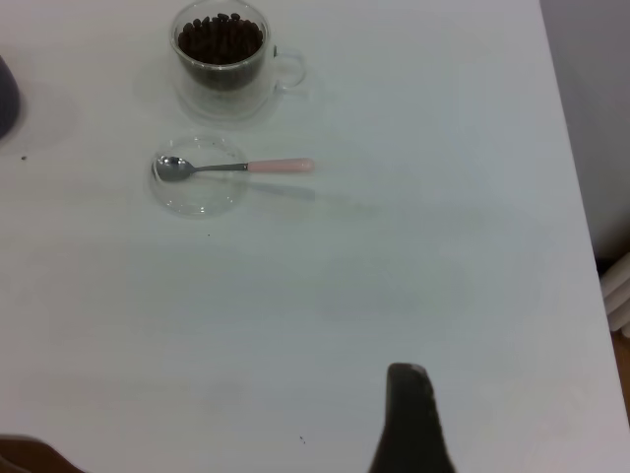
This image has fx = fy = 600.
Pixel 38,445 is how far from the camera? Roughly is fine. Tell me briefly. 426 mm from the camera.
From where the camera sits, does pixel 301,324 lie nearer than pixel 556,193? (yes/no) Yes.
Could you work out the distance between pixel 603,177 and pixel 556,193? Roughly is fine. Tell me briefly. Straight line: 643 mm.
